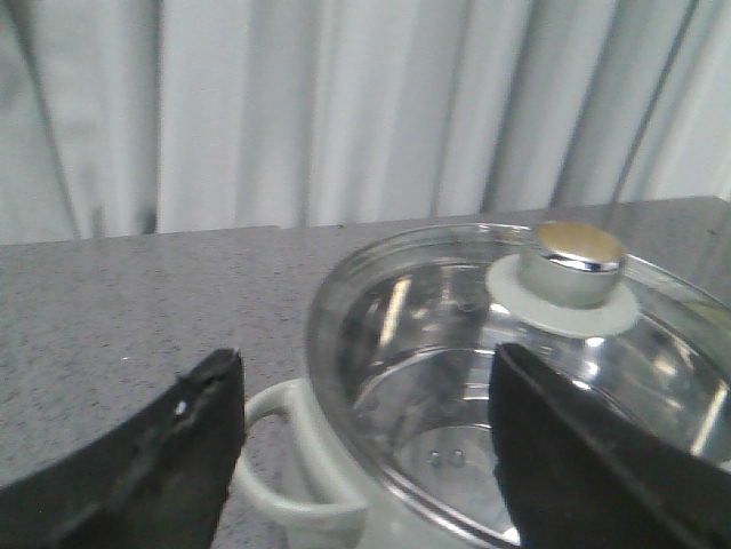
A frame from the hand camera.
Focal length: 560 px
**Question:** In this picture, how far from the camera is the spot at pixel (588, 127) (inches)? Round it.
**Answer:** 30

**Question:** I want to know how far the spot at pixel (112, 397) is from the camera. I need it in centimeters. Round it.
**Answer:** 40

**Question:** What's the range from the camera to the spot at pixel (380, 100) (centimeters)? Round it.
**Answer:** 60

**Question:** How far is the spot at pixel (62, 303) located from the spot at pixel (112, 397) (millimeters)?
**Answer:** 132

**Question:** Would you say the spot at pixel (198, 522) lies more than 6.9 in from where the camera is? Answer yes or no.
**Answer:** no

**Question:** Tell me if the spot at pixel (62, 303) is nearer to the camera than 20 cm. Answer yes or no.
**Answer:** no

